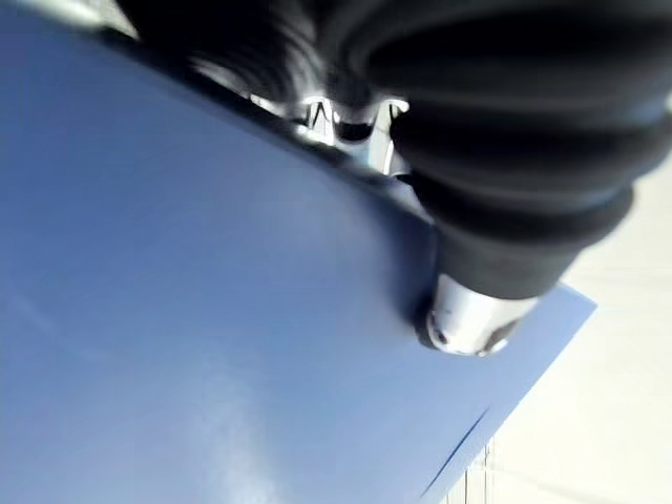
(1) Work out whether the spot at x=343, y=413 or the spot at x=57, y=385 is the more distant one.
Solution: The spot at x=343, y=413
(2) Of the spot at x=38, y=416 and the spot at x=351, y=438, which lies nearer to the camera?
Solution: The spot at x=38, y=416
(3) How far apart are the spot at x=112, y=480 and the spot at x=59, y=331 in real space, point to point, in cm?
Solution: 4.8 cm
